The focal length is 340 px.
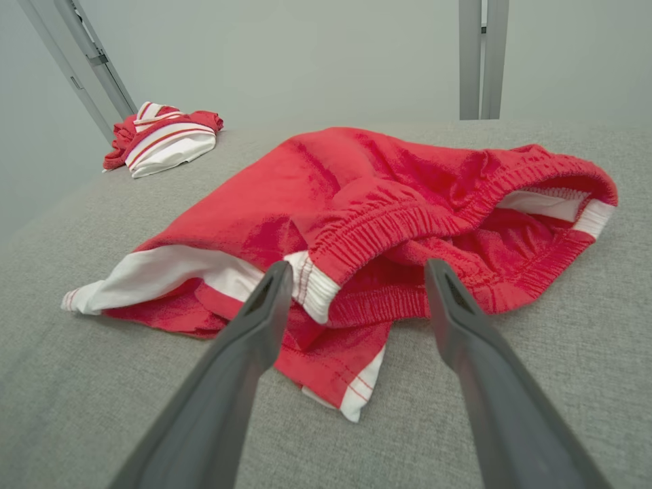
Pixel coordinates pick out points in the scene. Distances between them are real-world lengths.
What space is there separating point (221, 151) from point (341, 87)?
399mm

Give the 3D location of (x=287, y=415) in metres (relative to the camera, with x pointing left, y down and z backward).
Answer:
(0.018, 0.082, -0.161)

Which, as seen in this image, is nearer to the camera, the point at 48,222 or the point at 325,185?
the point at 325,185

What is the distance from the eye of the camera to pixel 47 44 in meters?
0.90

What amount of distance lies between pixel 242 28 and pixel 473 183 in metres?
0.77

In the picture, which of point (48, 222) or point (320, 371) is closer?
point (320, 371)

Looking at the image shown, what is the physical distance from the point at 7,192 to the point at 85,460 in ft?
3.24

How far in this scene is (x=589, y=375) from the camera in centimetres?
13.5

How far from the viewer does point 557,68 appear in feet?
1.73

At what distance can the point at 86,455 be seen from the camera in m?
0.18

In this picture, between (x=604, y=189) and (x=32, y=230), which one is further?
(x=32, y=230)

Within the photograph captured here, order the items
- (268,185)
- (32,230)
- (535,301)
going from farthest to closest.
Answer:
(32,230), (268,185), (535,301)

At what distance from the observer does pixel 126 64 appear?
3.238ft

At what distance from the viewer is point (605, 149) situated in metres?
0.26

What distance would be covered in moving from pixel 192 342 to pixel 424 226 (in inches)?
6.09

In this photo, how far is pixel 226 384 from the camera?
6.8cm

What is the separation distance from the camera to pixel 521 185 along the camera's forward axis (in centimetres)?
16.7

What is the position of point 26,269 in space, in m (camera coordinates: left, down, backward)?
(0.300, 0.025, -0.343)

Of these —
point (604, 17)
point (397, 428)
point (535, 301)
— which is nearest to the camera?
point (397, 428)

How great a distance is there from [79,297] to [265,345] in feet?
0.76

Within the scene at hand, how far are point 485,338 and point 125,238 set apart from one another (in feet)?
1.11

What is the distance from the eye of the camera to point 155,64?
93.7 centimetres

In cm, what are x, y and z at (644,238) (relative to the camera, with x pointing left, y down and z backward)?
(-18.2, -0.3, -17.6)
